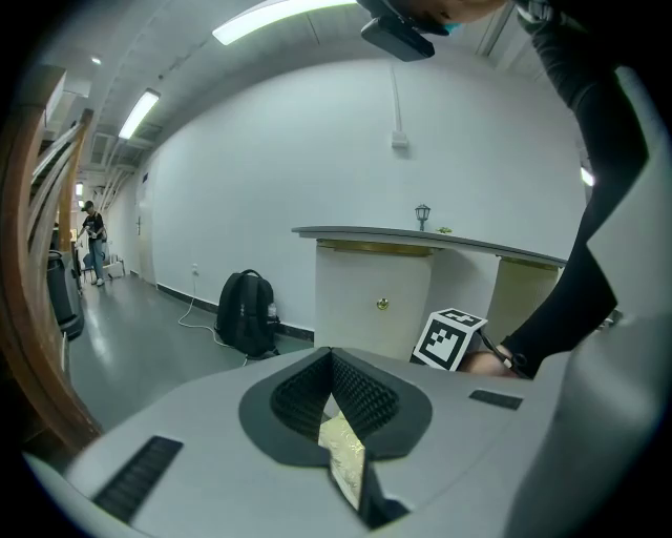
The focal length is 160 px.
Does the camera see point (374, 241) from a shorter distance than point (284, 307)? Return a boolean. true
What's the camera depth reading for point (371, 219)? Point (371, 219) sits about 83.8 centimeters away.
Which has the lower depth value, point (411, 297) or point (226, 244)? Point (411, 297) is closest.
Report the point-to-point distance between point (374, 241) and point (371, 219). Somewhere around 60.9 centimeters.
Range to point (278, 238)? I'd say 98.7 centimeters.
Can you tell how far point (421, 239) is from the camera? The camera is 27.2 centimeters from point (421, 239).
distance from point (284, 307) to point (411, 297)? About 89.7 centimeters apart.
